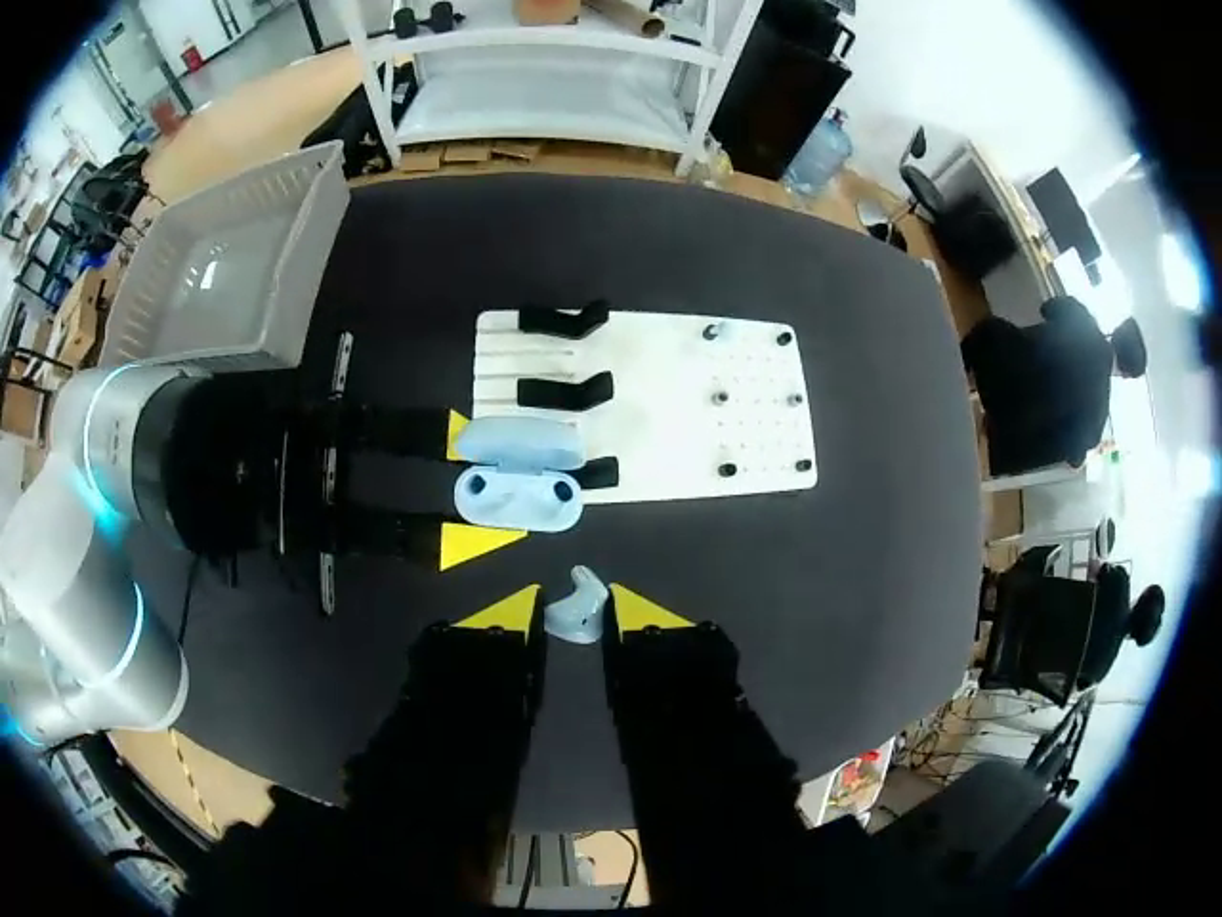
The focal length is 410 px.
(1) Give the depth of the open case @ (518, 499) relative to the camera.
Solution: The estimated depth of the open case @ (518, 499) from the camera is 15.2 centimeters.
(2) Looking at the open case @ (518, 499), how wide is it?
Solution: To grasp the open case @ (518, 499), the gripper must open about 4.2 centimeters.
